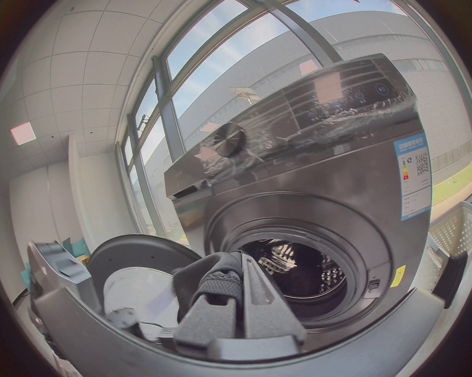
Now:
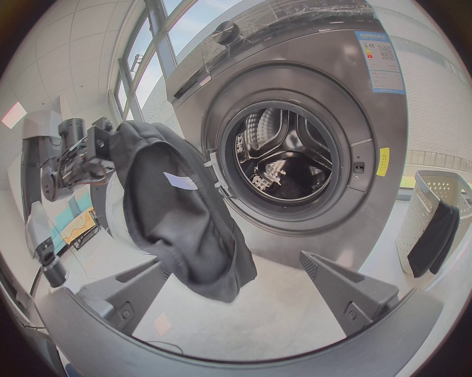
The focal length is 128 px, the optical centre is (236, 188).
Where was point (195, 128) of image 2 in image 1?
[197, 233]
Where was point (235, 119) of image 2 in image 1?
[242, 241]
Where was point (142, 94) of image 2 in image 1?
[147, 151]
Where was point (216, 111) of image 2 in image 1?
[220, 225]
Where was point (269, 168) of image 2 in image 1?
[275, 251]
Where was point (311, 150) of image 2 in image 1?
hidden
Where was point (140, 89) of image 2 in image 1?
[144, 147]
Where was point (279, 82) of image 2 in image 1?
[294, 214]
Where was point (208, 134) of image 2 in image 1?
[212, 243]
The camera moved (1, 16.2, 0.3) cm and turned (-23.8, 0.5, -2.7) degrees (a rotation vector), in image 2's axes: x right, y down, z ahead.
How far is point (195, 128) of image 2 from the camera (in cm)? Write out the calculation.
Same point in image 1: (197, 233)
Lens distortion: too large to triangulate
Depth by eye: about 36.5 cm
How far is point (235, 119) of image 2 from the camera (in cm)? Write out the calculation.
Same point in image 1: (242, 241)
Lens distortion: too large to triangulate
Depth by eye: about 28.2 cm
